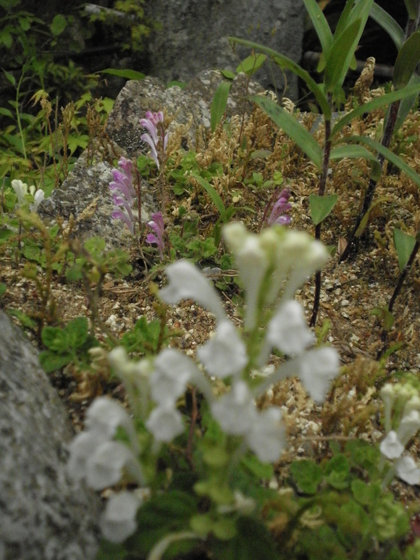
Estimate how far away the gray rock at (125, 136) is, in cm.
47.7
